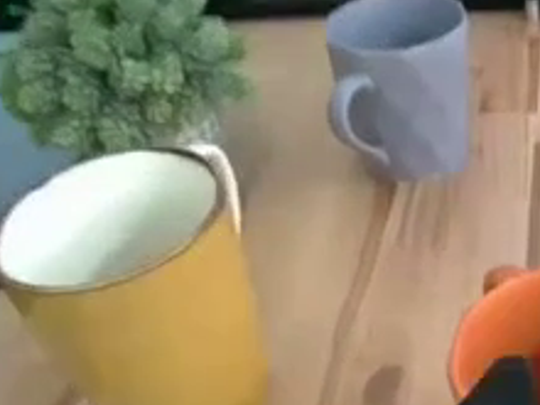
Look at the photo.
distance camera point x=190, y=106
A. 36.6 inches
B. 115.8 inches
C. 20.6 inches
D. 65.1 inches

C

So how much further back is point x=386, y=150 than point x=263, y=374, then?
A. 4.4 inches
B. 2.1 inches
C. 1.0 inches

A

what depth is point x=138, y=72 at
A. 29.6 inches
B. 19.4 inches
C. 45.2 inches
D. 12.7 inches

B

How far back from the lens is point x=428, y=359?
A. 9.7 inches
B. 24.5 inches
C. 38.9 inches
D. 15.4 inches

D

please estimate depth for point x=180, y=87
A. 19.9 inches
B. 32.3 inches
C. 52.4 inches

A

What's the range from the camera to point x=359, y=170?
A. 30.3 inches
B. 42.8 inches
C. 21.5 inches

C

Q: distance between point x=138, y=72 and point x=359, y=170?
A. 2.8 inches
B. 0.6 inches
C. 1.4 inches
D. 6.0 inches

D

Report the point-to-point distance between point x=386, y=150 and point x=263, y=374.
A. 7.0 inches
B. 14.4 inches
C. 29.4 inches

A

